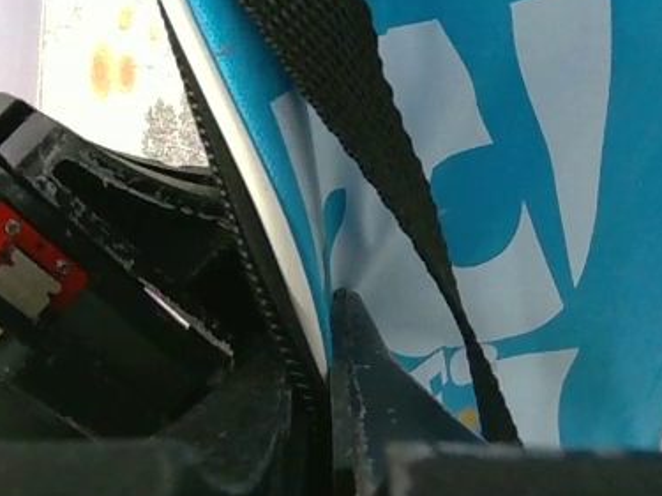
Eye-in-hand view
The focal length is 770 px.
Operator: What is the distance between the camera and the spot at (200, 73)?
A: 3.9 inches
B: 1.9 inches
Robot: A
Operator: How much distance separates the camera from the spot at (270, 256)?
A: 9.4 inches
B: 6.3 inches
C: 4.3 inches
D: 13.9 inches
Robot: C
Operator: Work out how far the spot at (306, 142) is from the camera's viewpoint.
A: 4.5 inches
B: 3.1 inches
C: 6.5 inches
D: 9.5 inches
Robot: A
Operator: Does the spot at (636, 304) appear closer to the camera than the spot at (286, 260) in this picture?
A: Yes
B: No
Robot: B
